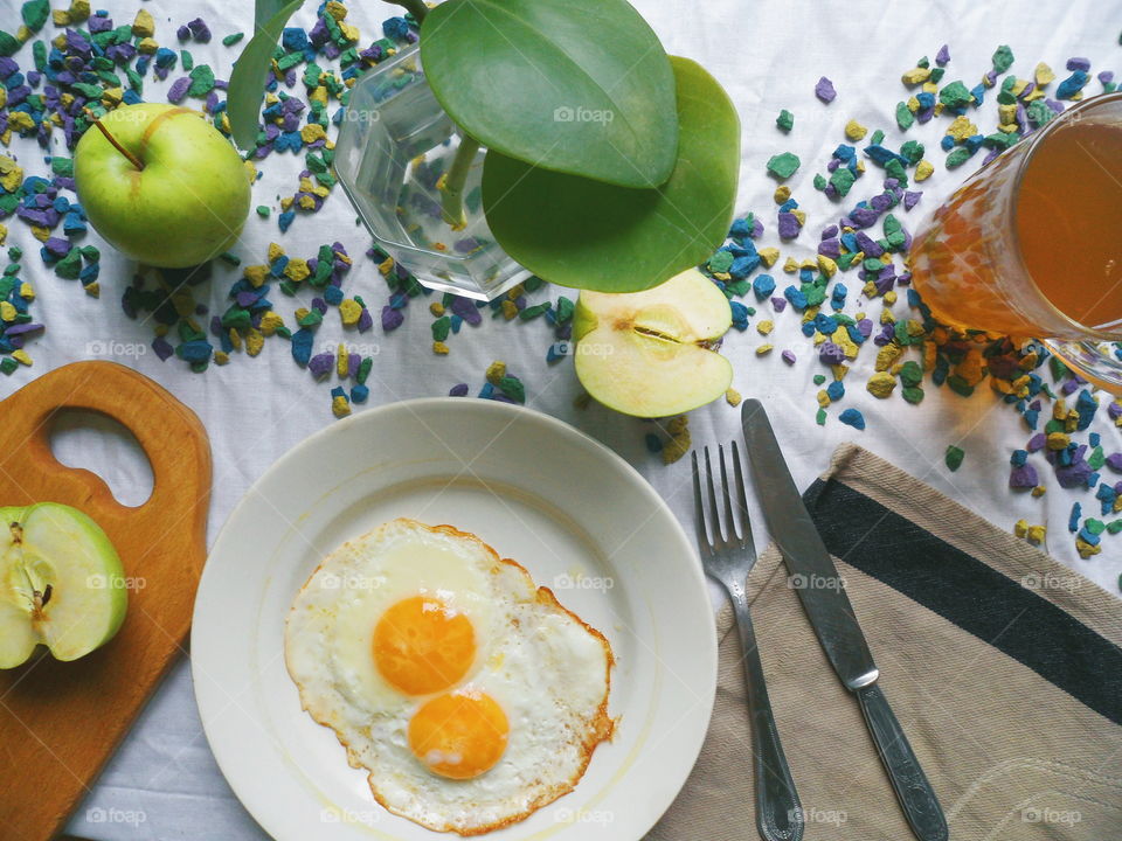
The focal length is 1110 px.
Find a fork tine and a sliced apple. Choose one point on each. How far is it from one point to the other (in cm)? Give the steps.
Fork tine: at (741, 494), depth ≈ 52.7 cm
Sliced apple: at (653, 346), depth ≈ 49.7 cm
Gap in the image plane ≈ 8.1 cm
Depth gap = 52.7 − 49.7 = 3.0 cm
Distance = √(gap in the image plane² + depth gap²) = √(8.1² + 3.0²) = 8.6 cm
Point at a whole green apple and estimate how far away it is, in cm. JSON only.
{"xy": [163, 185], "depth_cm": 47.6}
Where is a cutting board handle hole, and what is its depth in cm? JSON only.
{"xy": [103, 452], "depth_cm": 53.5}
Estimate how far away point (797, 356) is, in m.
0.538
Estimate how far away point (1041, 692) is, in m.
0.523
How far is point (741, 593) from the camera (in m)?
0.521
